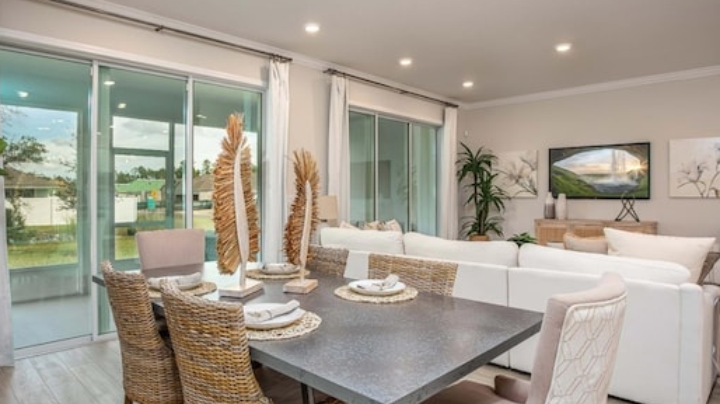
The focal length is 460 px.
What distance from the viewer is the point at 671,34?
14.9ft

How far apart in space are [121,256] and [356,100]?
3.30 metres

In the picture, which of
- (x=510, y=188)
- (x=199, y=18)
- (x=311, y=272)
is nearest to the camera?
(x=311, y=272)

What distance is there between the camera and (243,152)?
190 centimetres

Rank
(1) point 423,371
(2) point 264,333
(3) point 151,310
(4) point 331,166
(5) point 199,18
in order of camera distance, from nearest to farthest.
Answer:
(1) point 423,371, (2) point 264,333, (3) point 151,310, (5) point 199,18, (4) point 331,166

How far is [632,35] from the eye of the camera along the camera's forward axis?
4559 mm

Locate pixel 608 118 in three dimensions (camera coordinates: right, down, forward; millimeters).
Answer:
(3363, -1129, 6539)

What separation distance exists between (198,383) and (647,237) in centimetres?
313

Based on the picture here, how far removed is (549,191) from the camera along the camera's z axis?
7.04 meters

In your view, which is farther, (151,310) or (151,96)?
(151,96)

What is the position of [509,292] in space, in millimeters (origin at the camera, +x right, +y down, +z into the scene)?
(977, 598, 3102)

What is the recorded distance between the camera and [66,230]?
3.51 metres

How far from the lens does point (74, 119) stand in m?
3.53

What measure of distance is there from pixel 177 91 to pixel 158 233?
187cm

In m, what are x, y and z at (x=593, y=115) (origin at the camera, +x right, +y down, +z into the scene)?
(3.22, -1.19, 6.67)

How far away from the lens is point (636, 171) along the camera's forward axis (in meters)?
6.34

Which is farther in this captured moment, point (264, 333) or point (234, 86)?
point (234, 86)

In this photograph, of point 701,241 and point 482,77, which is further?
point 482,77

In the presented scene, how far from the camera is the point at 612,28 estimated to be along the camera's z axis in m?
4.36

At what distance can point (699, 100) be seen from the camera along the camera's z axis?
594 centimetres

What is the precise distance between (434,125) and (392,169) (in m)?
1.19

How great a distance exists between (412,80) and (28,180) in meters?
4.53

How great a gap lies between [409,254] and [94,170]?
8.50ft
